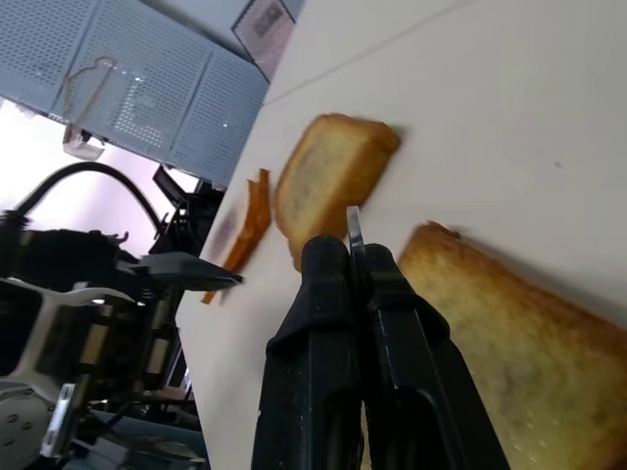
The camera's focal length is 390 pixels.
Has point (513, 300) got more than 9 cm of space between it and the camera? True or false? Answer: true
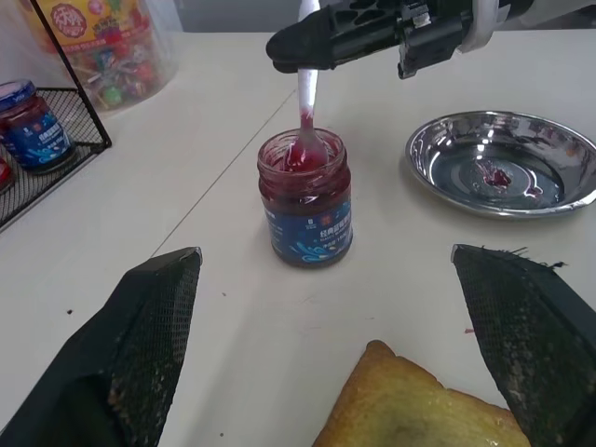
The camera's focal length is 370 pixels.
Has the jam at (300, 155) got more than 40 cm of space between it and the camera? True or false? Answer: false
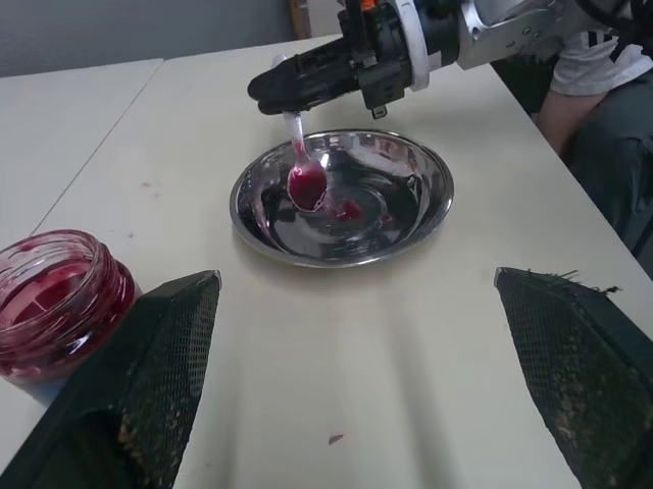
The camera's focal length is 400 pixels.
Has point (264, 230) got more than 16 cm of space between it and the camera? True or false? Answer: true
